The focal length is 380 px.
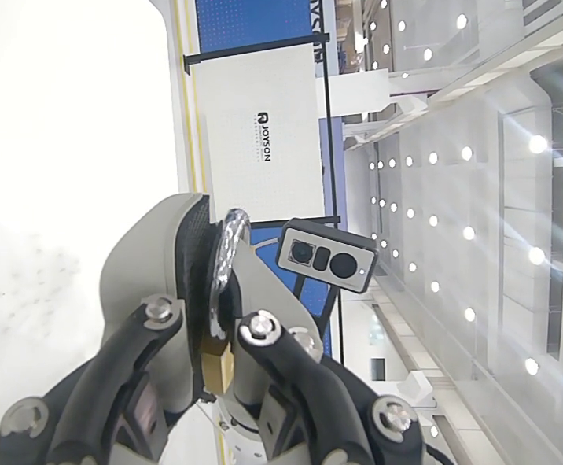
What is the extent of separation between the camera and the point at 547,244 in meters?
5.47

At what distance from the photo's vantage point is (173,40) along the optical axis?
273.0cm

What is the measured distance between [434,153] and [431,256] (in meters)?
1.98

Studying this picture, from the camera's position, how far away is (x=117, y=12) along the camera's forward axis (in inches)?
17.45

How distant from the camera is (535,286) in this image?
571.3cm

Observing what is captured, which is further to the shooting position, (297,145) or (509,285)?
(509,285)

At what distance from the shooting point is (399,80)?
6.46 meters

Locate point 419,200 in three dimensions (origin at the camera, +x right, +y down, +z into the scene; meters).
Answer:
(2.719, -0.640, 7.969)

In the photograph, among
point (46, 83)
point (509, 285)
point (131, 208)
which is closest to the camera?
point (46, 83)

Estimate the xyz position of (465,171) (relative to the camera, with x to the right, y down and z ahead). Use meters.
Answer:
(3.039, -1.008, 6.751)

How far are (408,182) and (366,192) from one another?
83.1 cm

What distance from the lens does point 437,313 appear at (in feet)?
25.56

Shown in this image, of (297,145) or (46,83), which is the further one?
(297,145)

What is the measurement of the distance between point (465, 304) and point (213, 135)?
19.208 ft

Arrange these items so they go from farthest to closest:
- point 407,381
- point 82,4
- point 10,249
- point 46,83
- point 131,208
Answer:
point 407,381 → point 131,208 → point 82,4 → point 46,83 → point 10,249

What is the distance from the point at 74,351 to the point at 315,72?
302.8cm

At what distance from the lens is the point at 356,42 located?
775.9 cm

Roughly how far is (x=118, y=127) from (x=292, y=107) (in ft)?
9.07

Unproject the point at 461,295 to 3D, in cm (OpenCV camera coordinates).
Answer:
(316.3, 112.0, 716.7)

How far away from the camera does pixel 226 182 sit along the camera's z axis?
3.21m

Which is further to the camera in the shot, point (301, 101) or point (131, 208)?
point (301, 101)

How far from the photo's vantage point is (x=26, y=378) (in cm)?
26.9

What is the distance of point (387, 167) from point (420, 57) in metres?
2.15
